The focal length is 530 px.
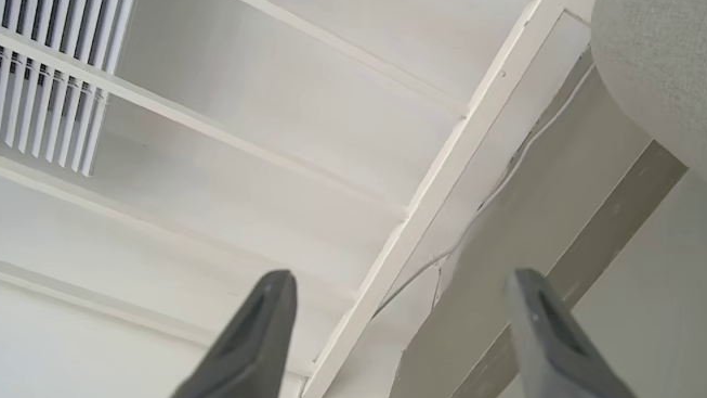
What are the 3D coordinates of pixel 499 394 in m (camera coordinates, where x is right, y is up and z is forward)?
(0.245, -0.327, 0.853)

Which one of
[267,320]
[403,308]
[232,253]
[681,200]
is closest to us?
[267,320]

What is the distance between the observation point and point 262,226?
43.92 inches

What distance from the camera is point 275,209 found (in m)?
1.14

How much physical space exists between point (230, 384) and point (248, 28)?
97.7 cm

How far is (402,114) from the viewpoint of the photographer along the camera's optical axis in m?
1.05

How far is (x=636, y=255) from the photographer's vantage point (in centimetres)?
70.0

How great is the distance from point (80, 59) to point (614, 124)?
769 millimetres

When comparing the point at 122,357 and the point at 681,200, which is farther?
the point at 122,357

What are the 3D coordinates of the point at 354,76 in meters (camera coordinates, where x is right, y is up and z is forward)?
(0.004, 0.228, 1.018)

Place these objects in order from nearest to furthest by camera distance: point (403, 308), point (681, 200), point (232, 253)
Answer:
point (681, 200) < point (232, 253) < point (403, 308)

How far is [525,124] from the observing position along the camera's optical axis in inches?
39.72

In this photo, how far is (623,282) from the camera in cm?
70.3

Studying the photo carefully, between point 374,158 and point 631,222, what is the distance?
1.720ft

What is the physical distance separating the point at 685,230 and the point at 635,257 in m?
0.08

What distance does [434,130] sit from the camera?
1.07 metres

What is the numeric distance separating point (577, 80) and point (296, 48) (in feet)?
1.64

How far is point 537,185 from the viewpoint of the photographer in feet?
2.90

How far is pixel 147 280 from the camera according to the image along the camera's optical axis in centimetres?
101.4

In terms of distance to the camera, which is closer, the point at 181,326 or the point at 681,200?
the point at 681,200

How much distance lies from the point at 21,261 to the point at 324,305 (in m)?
0.56

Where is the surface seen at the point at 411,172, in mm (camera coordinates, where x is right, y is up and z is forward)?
(121, 52, 1088)
